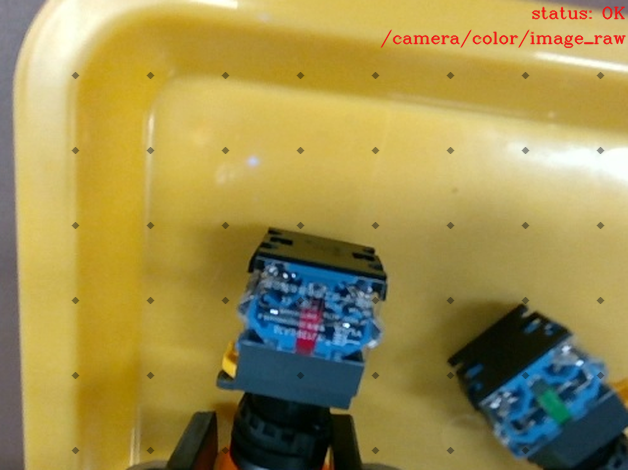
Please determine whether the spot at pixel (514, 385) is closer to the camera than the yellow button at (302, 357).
No
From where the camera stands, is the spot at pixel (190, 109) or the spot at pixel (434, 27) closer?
Looks like the spot at pixel (434, 27).
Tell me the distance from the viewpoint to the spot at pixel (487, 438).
That's 17.5 centimetres.
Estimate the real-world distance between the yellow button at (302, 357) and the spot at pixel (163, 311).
roughly 5.9 centimetres
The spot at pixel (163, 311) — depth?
The camera is 15.5 centimetres from the spot at pixel (163, 311).
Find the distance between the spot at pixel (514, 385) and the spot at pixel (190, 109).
The distance is about 12.4 centimetres.
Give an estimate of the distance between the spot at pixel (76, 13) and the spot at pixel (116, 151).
Around 3.4 centimetres, point to point.
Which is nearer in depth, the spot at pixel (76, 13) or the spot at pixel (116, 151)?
The spot at pixel (76, 13), by the look of it.
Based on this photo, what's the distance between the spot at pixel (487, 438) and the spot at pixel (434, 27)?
roughly 14.0 centimetres
